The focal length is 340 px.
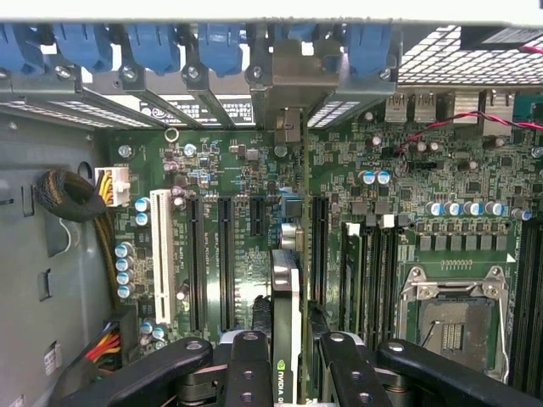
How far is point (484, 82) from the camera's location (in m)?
0.18

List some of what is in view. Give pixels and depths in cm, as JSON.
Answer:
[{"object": "gpu", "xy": [287, 297], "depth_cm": 13.6}, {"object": "motherboard", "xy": [424, 169], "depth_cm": 21.3}, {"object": "empty CPU socket", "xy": [450, 322], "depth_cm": 23.1}, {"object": "silver bracket", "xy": [284, 102], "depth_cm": 13.0}, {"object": "blue latches", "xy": [221, 47], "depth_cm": 9.2}]

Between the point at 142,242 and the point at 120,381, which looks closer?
the point at 120,381

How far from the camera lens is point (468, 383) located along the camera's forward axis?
0.265 ft

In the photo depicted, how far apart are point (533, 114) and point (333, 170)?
13.4cm

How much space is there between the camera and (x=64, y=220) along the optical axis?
0.17 m

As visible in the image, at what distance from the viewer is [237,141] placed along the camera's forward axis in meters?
0.21

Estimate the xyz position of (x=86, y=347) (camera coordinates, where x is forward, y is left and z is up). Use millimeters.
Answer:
(187, 105, -79)

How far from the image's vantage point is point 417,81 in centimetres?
17.7

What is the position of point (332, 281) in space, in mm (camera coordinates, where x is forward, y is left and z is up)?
(226, -41, -50)

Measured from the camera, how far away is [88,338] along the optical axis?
0.657ft

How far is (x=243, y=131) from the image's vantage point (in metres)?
0.21

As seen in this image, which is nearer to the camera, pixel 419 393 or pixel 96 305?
pixel 419 393

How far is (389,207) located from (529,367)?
15.6cm

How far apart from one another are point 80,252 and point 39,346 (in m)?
0.05

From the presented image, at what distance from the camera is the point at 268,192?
0.22m

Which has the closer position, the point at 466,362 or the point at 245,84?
the point at 245,84

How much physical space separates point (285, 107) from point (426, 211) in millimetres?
135
